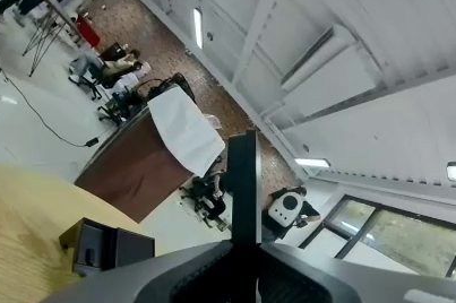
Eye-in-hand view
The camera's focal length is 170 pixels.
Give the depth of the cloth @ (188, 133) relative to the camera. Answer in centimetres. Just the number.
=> 76.8
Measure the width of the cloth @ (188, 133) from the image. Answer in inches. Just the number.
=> 8.5
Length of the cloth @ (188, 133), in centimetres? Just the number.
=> 43.1
